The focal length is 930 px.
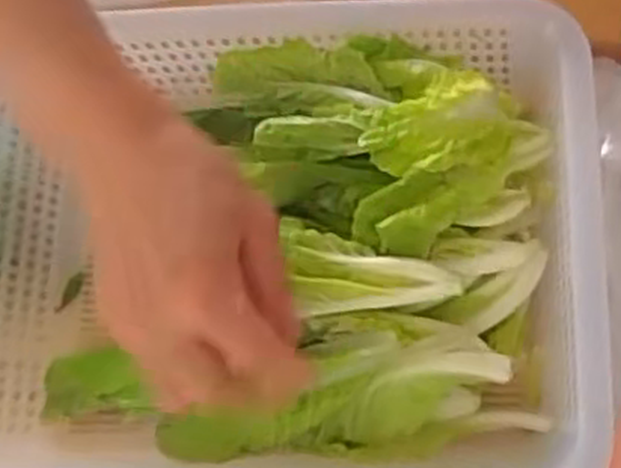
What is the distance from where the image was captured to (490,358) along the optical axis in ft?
1.442

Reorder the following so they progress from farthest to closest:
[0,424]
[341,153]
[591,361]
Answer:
[0,424]
[341,153]
[591,361]

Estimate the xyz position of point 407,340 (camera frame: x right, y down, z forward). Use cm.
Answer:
(4.7, 5.0, 45.1)

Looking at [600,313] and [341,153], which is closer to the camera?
[600,313]

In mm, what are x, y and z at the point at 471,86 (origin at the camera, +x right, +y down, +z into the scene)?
(77, -71, 439)

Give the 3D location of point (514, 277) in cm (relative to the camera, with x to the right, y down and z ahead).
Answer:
(10.1, 2.2, 45.6)

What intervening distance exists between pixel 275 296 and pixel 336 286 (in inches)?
2.32

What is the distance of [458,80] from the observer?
0.438 meters

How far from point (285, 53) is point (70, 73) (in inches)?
5.53

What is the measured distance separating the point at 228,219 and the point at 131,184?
39 millimetres

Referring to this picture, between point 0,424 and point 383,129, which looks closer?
point 383,129

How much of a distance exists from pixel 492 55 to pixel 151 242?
214mm

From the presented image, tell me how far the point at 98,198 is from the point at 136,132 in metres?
0.031

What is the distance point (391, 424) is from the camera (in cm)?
46.7

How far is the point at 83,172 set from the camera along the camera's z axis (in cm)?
38.7

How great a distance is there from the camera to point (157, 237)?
36.3 cm

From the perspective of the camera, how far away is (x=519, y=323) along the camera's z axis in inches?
19.37

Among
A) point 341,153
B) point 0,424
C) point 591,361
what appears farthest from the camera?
point 0,424

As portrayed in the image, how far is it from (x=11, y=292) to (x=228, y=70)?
0.162 m

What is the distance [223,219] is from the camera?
372 millimetres

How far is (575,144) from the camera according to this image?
432 millimetres

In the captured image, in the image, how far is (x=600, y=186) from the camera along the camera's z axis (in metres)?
0.429

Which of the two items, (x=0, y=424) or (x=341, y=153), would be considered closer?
(x=341, y=153)
